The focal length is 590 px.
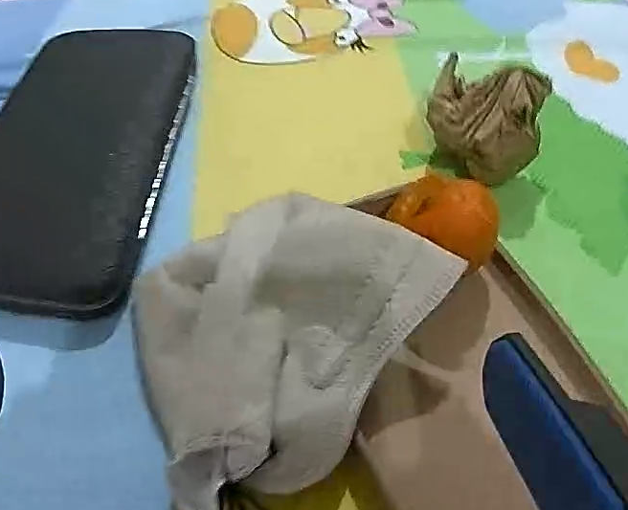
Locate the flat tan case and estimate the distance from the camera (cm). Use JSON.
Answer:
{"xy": [470, 470], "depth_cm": 15.2}

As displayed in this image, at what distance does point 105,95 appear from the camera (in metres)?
0.233

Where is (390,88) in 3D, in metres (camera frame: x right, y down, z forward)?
(0.036, -0.076, 0.265)

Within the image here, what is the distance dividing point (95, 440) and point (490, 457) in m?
0.111

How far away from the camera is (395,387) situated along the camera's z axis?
0.169 metres

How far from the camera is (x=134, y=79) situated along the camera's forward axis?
24.0 cm

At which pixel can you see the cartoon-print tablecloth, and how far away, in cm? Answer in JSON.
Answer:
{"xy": [68, 479], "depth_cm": 14.7}

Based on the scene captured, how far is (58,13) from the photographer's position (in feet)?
1.011

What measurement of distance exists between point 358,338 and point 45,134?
0.150m

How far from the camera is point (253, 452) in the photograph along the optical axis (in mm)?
133

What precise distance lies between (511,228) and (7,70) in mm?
253

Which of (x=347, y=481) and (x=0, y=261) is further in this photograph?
(x=0, y=261)

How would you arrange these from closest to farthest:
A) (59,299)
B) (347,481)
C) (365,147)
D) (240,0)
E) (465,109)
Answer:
(347,481)
(59,299)
(465,109)
(365,147)
(240,0)

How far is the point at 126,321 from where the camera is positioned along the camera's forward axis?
0.599 ft

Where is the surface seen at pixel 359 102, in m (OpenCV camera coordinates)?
(0.021, -0.067, 0.258)

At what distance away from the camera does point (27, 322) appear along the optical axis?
0.586 feet

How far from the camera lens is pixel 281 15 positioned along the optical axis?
295 millimetres

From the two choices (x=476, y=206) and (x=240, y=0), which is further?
(x=240, y=0)

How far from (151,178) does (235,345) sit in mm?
88
